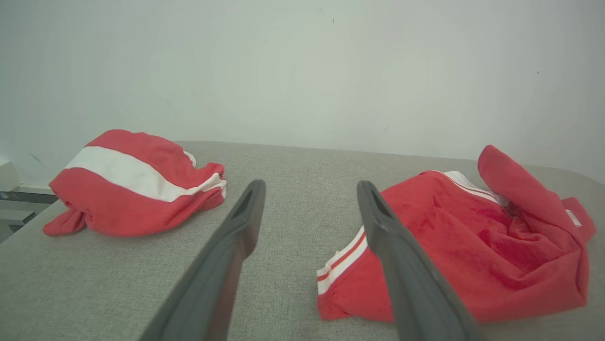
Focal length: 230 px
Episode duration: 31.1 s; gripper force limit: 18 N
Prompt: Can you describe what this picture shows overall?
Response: A gripper with two dark fingers reaches over a flat grey surface in front of a plain pale wall. Two crumpled pieces of cloth with bands or trim lie on the surface, one on each side of the view.

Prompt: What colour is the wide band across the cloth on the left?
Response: The wide band is white.

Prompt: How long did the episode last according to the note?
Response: 31.1 s

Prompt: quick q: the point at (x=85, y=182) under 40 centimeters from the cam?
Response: Yes

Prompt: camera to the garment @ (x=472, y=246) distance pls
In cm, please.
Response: Somewhere near 20.8 centimeters.

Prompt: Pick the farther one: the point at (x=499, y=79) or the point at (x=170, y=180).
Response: The farther one is the point at (x=499, y=79).

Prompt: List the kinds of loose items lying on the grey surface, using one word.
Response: Clothing

